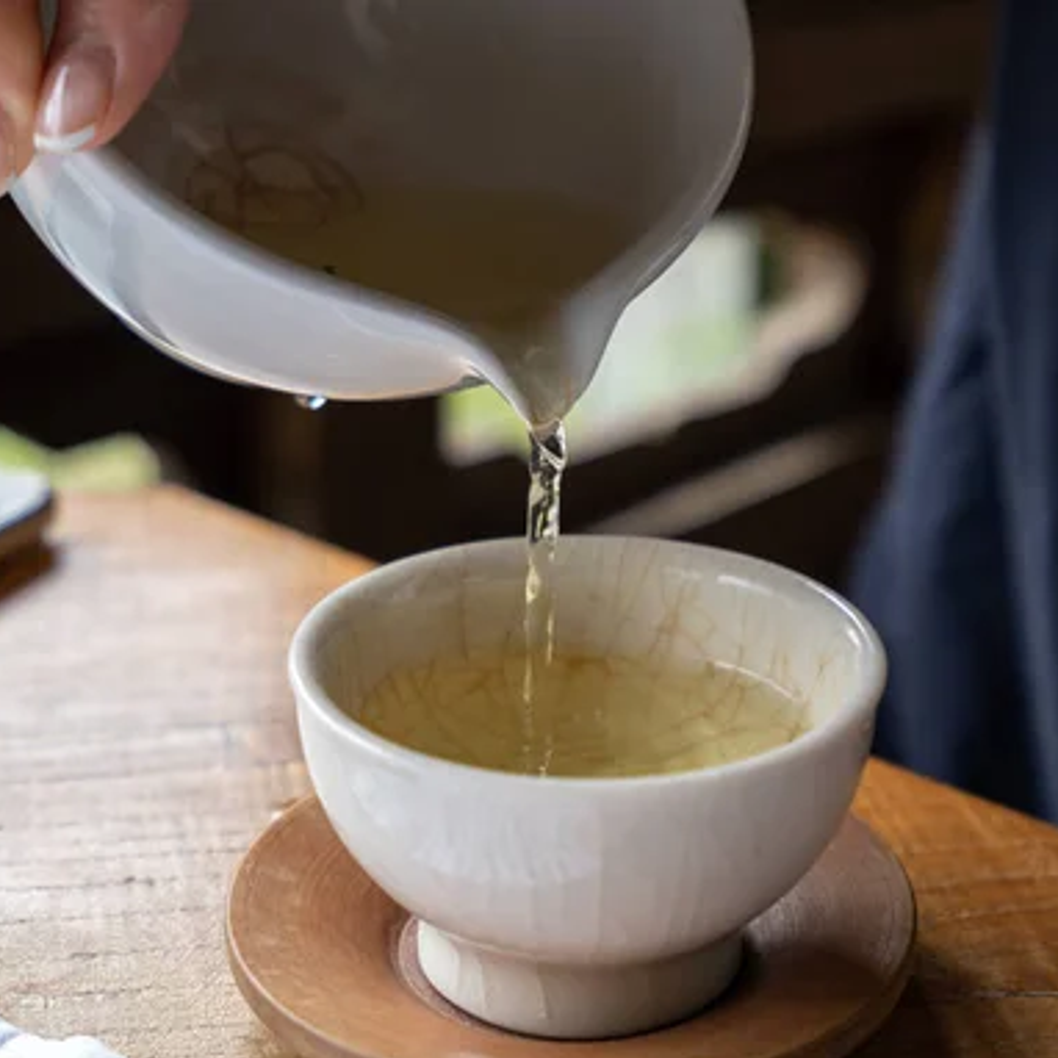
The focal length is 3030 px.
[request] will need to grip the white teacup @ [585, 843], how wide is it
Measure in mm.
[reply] 69 millimeters
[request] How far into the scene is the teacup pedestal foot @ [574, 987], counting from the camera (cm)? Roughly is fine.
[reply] 39 centimeters
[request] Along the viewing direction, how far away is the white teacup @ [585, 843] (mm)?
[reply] 371 millimeters
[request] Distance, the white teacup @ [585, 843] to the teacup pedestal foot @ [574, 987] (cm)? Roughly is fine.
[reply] 3 centimeters
